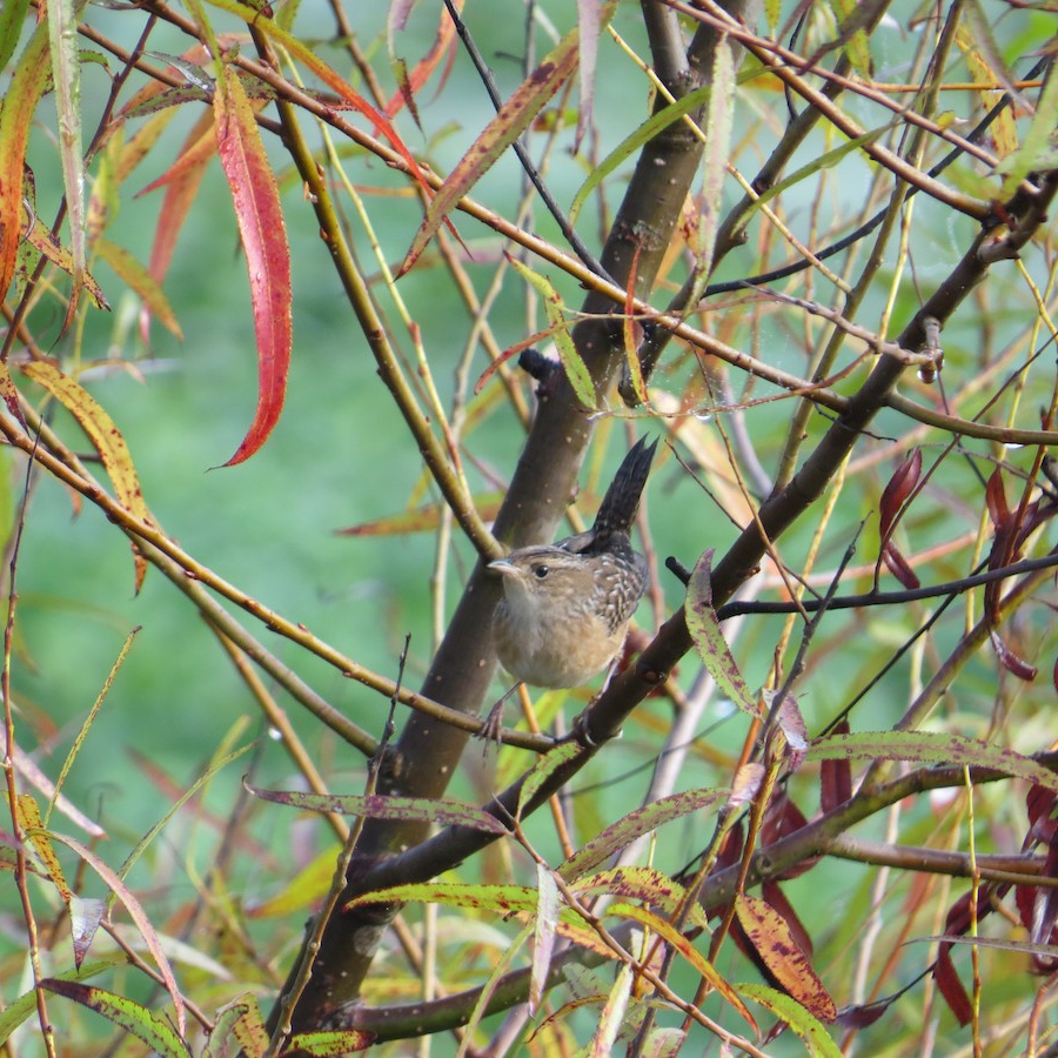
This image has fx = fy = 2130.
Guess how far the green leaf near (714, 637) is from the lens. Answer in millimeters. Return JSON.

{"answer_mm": 633}

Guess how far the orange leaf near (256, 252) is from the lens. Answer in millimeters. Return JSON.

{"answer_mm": 607}

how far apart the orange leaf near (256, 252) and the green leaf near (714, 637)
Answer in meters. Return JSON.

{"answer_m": 0.18}

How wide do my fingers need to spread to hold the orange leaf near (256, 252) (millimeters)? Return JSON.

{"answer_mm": 12}

